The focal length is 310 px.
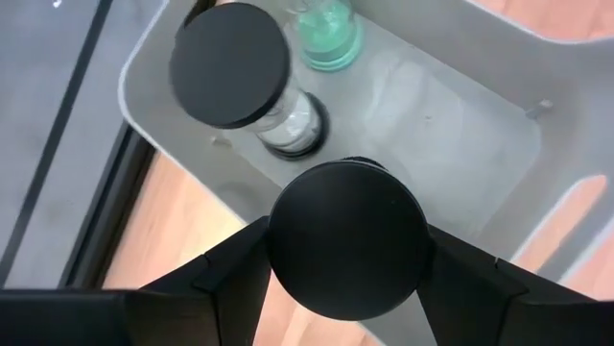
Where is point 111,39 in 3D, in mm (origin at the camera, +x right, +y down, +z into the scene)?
(-836, -574, 1297)

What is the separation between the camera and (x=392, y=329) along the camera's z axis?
12.1 cm

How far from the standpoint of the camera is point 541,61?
0.137 meters

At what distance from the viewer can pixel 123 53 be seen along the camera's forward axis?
128.2 cm

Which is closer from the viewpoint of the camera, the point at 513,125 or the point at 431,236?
the point at 431,236

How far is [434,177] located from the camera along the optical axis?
185 millimetres

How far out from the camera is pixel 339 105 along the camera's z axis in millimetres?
203

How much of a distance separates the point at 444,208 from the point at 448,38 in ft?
0.309

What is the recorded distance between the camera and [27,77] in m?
1.402

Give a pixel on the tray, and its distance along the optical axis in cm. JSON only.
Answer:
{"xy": [451, 125], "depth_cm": 18.5}

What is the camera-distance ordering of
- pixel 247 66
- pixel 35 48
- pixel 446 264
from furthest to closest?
pixel 35 48, pixel 247 66, pixel 446 264

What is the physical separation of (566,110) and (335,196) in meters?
0.136

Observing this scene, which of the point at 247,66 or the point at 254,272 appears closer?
the point at 254,272

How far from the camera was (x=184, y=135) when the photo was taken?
0.550 feet

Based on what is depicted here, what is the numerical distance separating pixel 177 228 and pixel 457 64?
0.215 metres

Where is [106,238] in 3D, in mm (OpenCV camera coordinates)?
(-152, 47, 231)

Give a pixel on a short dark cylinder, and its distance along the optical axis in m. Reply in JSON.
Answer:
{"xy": [347, 238], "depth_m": 0.089}

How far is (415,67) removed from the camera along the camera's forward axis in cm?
19.2

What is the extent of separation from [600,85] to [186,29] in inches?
6.40
